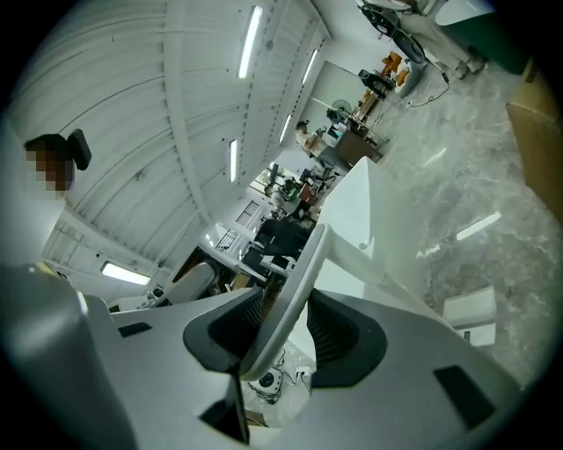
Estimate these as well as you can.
Query: From the camera's point of view, is the spot at 223,138 more than 1 metre away? Write 1 for yes and 0 for no.
Result: 1
Query: Measure the spot at 219,214 to the spot at 222,165, straight line. Answer in meters. Leave out the unit.
Result: 1.55
Query: Compute the depth difference, the spot at 222,165 minus the spot at 198,151. Answer in meters. Leave out the unit.
Result: 0.99
Query: I'm wondering how far the spot at 274,284 is from the spot at 221,156. Answer in meters. Leave out the unit.
Result: 3.47
Query: Ranking the spot at 270,243 and the spot at 274,284 by distance from the camera, which comes out farther?
Result: spot at 274,284
Query: 6.6 metres — is the spot at 219,214 closer than that to the camera? Write 1 for yes and 0 for no.
Result: 1
